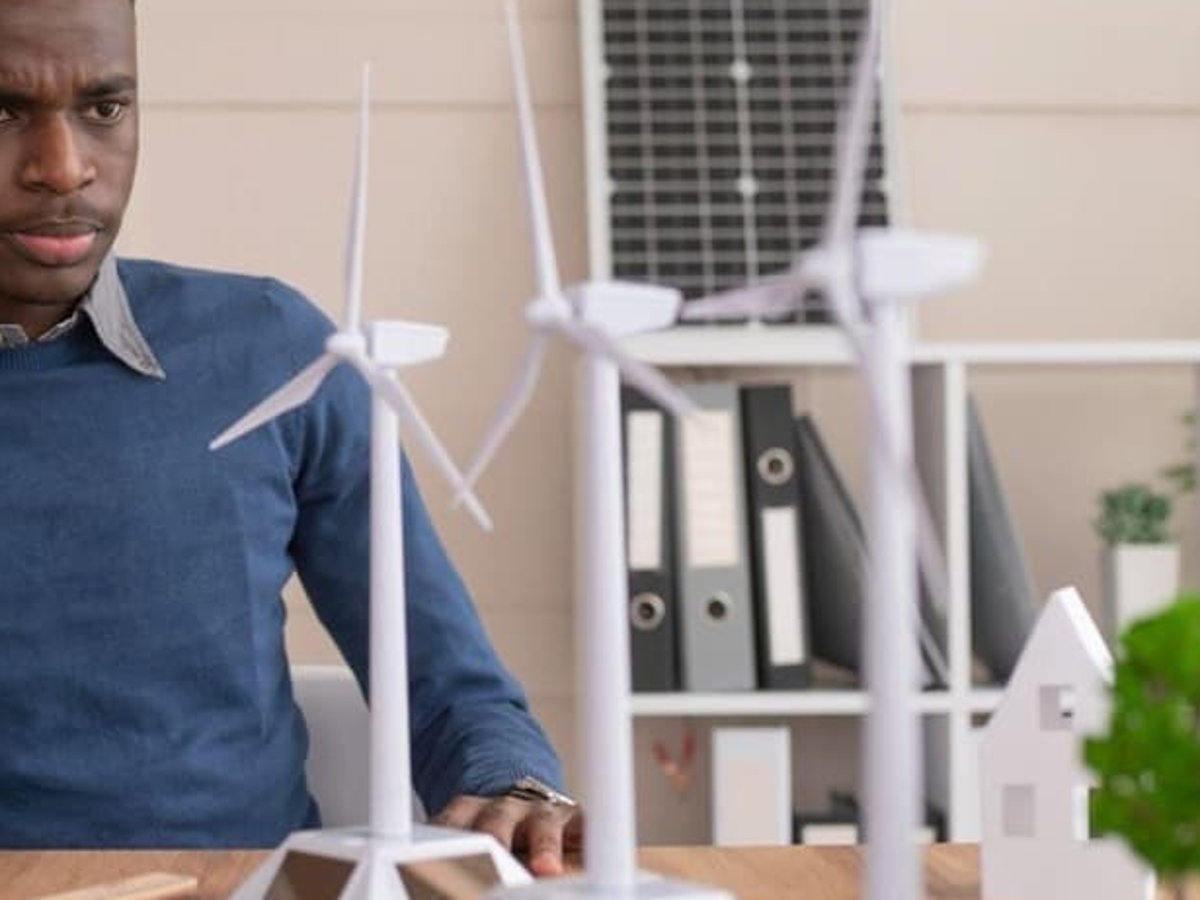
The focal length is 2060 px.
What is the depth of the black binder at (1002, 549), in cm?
280.7
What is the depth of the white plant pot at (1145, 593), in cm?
275.8
